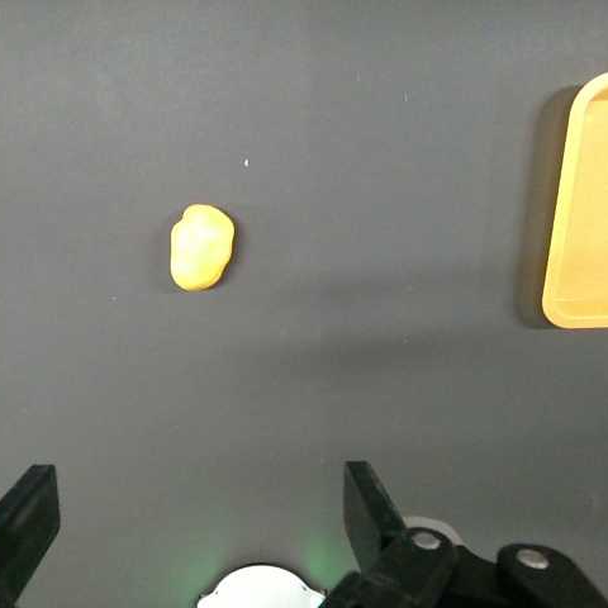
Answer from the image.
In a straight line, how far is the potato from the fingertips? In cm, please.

35.8 cm

